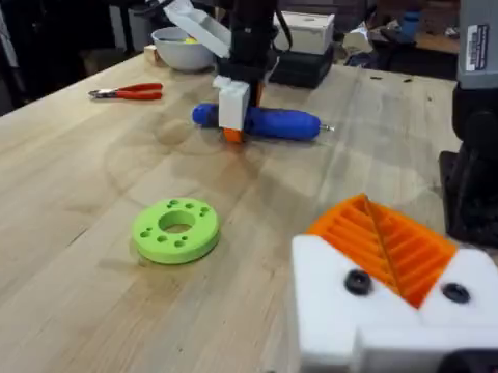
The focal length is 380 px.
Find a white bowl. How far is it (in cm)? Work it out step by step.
Pixel: (182, 47)
Opposite edges: (152, 32), (204, 68)
Span in the image = √((204 − 152)² + (68 − 32)²) = 63 px
Physical span ≈ 14.1 cm
Depth = focal length × physical span ÷ span in the image = 380 × 14.1 ÷ 63 = 85.0 cm
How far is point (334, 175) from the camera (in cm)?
52.5
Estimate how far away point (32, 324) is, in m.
0.31
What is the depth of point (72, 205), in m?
0.44
